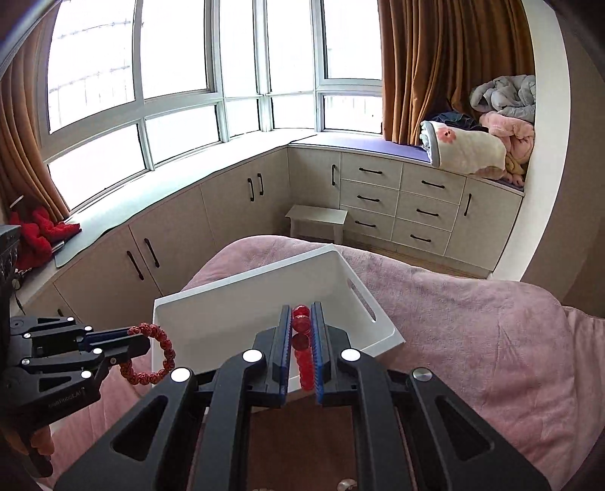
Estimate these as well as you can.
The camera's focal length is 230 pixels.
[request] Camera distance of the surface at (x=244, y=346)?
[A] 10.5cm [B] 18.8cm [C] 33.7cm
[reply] C
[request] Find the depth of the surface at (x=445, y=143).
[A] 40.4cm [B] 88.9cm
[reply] B
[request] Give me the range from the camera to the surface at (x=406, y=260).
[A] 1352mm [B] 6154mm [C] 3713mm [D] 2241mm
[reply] A
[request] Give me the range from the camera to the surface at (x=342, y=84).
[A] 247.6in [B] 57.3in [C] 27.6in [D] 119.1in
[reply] B
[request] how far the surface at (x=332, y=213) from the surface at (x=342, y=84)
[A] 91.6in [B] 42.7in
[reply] B
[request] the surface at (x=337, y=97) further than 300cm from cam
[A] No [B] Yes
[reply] A
